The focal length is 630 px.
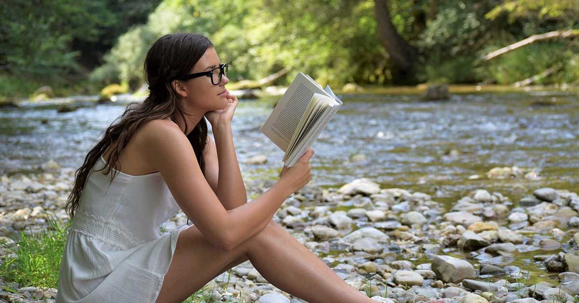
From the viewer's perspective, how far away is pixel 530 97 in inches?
538

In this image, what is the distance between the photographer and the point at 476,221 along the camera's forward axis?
4285 mm

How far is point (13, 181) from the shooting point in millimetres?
6277

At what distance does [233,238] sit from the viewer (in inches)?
84.2

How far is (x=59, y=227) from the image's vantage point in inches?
155

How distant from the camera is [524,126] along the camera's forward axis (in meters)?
9.29

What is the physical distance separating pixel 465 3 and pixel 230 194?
18845 millimetres

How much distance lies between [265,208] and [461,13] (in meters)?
18.8

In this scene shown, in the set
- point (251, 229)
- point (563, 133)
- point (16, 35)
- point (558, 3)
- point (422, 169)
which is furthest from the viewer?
point (558, 3)

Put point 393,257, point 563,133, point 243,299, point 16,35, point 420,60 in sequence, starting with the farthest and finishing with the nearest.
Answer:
point 420,60, point 16,35, point 563,133, point 393,257, point 243,299

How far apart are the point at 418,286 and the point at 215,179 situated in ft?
4.03

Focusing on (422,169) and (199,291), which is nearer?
(199,291)

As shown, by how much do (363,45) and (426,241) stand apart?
768 inches

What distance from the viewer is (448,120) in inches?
413

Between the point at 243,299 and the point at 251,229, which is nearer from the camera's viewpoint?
the point at 251,229

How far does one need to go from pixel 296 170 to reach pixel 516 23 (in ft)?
64.3

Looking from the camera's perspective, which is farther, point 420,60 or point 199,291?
point 420,60

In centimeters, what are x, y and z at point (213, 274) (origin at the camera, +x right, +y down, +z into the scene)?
(-28, 45, 230)

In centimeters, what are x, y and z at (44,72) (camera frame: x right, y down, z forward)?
(-997, -321, 2572)

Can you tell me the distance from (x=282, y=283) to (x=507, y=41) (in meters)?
18.7

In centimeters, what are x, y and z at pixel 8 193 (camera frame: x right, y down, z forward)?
(-245, 37, 552)

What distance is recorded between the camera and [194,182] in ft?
6.98

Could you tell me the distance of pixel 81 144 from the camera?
31.7ft
